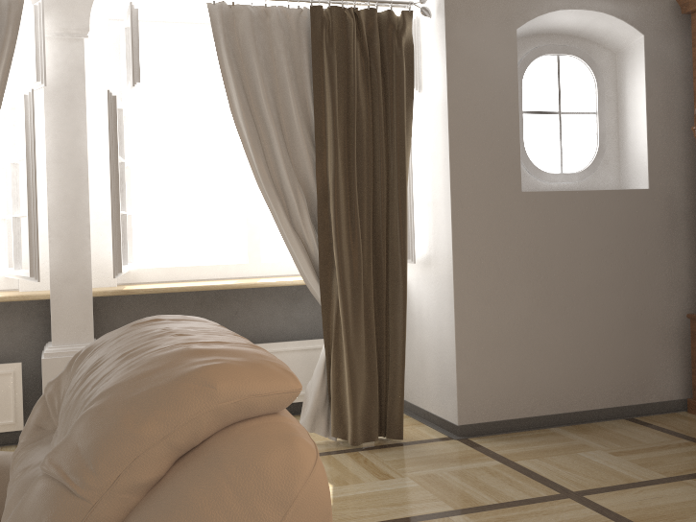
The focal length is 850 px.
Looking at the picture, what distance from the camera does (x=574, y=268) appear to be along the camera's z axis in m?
4.58

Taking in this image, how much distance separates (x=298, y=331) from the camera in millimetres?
5025

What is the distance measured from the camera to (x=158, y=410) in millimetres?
1347

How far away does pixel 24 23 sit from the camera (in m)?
4.47

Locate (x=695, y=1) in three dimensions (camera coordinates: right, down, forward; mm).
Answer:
(1876, -1402, 4554)

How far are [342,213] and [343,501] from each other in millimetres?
1402

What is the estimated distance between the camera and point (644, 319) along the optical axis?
4.74m

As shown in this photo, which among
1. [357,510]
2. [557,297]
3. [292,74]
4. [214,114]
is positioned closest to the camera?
[357,510]

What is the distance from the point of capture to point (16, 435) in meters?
4.53

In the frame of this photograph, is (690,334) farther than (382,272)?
Yes

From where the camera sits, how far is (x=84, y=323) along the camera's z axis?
168 inches

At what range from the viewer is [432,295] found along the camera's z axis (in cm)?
460

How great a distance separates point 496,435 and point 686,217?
1.67 m

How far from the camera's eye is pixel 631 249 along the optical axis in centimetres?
470

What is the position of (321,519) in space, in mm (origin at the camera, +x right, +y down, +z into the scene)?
(-41, 396, 1324)

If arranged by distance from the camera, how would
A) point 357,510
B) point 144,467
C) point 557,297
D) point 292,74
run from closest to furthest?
point 144,467
point 357,510
point 292,74
point 557,297

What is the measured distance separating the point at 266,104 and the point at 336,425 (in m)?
1.63

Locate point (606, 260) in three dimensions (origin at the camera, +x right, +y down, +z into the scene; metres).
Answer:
(1.40, 0.00, 4.64)

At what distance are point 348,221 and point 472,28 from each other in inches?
47.0

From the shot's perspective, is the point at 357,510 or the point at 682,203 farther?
the point at 682,203

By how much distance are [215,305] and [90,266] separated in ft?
2.70

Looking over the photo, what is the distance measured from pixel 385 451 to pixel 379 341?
56 centimetres

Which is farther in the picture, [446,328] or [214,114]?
[214,114]
